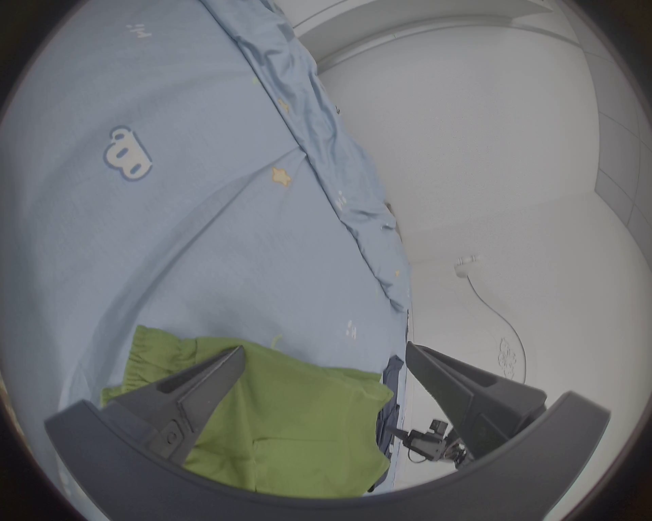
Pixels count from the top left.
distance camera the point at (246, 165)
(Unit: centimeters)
18.4 cm
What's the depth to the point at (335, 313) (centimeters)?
29.7 cm
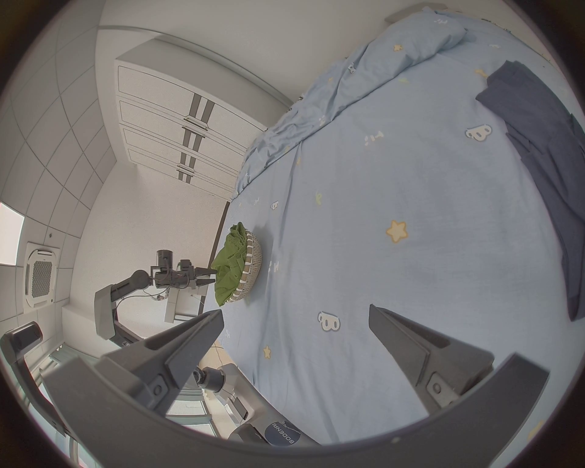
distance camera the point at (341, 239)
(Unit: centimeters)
30.9 cm
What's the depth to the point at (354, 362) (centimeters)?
20.2 cm
